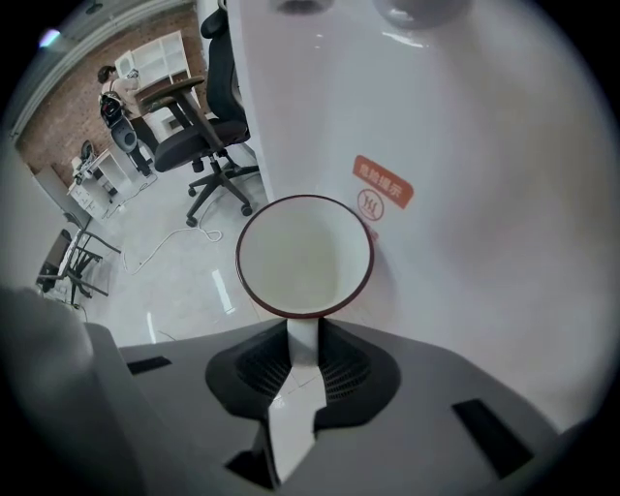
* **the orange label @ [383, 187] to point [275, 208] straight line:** 7.6 centimetres
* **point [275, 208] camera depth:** 10.8 centimetres
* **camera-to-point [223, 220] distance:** 81.4 centimetres
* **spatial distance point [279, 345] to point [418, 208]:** 10.5 centimetres
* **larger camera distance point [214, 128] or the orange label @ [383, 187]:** point [214, 128]
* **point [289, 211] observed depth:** 10.9 centimetres
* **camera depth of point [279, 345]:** 8.0 centimetres
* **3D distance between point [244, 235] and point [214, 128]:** 74.4 centimetres
